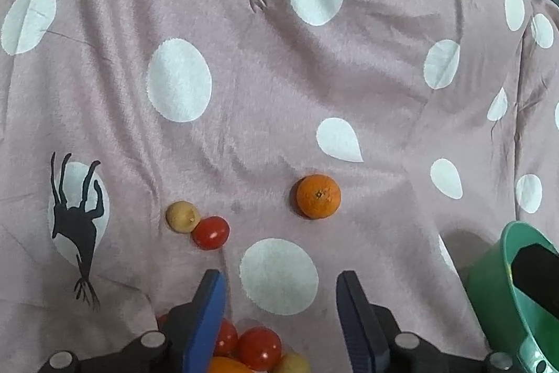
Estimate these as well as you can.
The red tomato at x=260, y=346 and the small yellow fruit at x=181, y=216 are 11.5 centimetres apart.
The picture puts the red tomato at x=260, y=346 at a depth of 19.4 centimetres.
To fit around the small yellow fruit at x=181, y=216, the fingers should spread 2.6 centimetres.
Measured from the camera, the small yellow fruit at x=181, y=216 is 24.3 centimetres away.
The distance from the camera to the green bowl at x=519, y=327 is 20.5 centimetres.
